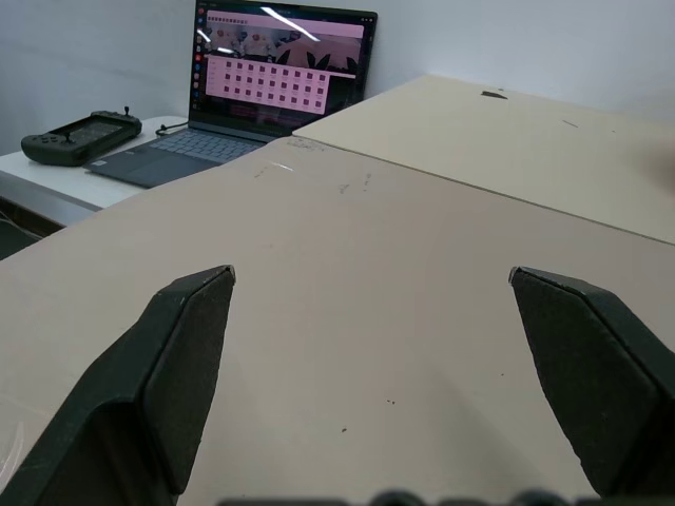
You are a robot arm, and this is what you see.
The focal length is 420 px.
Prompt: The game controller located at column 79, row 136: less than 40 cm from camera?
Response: no

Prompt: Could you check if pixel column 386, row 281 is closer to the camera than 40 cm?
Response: yes

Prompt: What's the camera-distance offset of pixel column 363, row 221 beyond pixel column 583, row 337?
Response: 16.7 cm

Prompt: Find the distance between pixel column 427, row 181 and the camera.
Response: 30.1 cm

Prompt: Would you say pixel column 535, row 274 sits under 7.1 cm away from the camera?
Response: no

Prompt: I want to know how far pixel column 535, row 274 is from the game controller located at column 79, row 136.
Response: 69.7 cm

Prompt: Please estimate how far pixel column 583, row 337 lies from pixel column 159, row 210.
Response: 21.1 cm

